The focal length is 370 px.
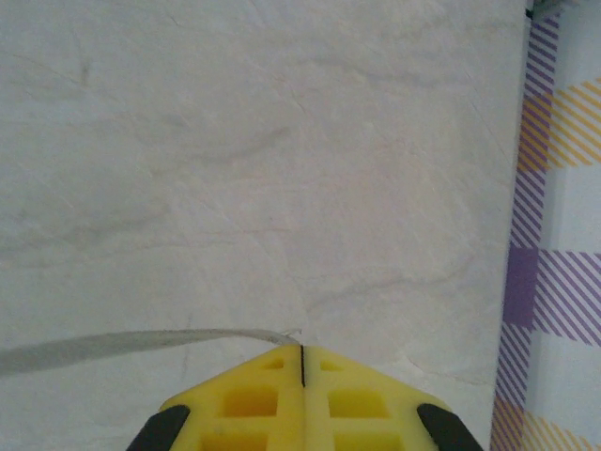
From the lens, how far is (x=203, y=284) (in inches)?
9.20

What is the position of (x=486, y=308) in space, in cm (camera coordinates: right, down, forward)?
(18.0, 7.7, 34.6)

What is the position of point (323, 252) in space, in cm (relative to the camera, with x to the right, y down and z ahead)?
(2.0, 1.8, 27.0)

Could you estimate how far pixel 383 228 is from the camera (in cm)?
29.2

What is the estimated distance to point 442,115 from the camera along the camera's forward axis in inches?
12.45

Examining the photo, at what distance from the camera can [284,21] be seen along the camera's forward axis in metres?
0.252

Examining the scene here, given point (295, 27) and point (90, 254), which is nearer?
point (90, 254)

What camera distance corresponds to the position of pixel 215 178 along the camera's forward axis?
235 mm

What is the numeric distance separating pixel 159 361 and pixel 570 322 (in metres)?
0.385

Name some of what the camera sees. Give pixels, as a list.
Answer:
- lace (141, 343)

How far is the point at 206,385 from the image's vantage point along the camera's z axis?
2.80 inches

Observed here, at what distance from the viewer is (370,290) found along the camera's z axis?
289 mm

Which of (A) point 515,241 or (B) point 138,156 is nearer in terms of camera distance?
(B) point 138,156

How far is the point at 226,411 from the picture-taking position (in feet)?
0.232

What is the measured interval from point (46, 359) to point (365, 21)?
12.13 inches

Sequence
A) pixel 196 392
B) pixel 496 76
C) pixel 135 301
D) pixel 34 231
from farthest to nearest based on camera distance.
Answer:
pixel 496 76, pixel 135 301, pixel 34 231, pixel 196 392

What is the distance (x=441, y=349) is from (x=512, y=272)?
166 millimetres

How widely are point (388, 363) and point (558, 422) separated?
0.216 metres
